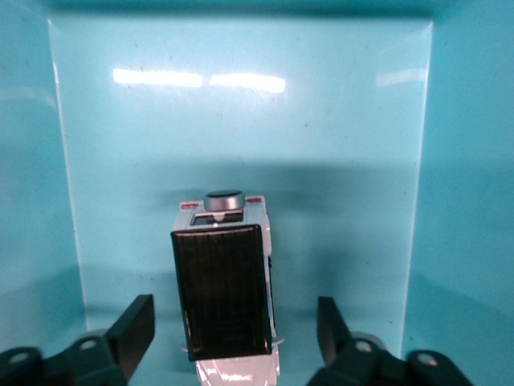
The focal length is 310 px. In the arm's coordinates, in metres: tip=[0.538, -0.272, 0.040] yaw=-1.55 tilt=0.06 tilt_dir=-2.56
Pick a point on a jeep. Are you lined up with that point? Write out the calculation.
Jeep: at (227, 289)
Going straight down, the gripper lands at: (238, 307)
Gap right in the picture ≈ -0.005 m
Gap up in the picture ≈ 0.016 m
Picture right, in the arm's axes = (cos(yaw), sin(yaw)) = (cos(-1.55), sin(-1.55)) = (0.021, -1.000)
Picture up, in the arm's axes = (-sin(yaw), cos(yaw)) = (1.000, 0.021)
Move = gap right × picture right + gap up × picture up = -0.005 × (0.021, -1.000) + 0.016 × (1.000, 0.021) = (0.016, 0.005) m
New position = tip + move = (0.538, -0.272) + (0.016, 0.005) = (0.554, -0.267) m
Distance to move = √(0.016² + 0.005²) = 0.017 m
Lined up (within 0.02 m)? 0.017 < 0.02, so yes
